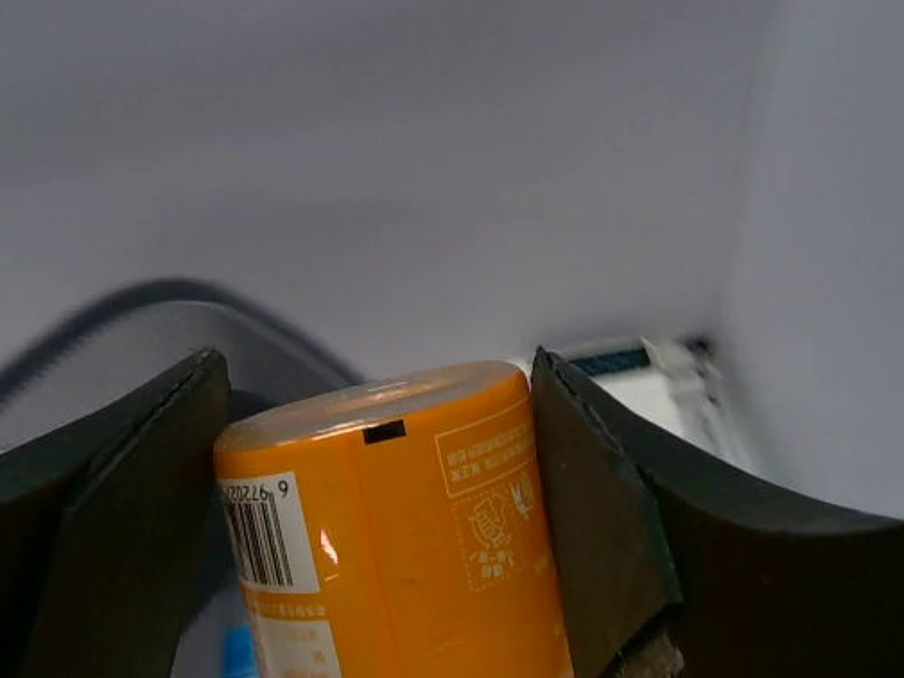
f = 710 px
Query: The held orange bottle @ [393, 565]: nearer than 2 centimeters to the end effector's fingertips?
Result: nope
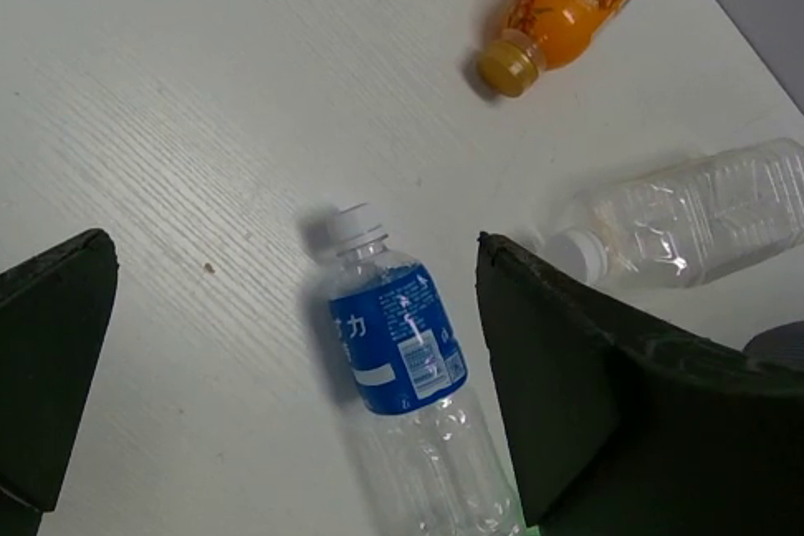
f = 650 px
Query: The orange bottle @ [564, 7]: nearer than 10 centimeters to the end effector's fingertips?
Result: nope
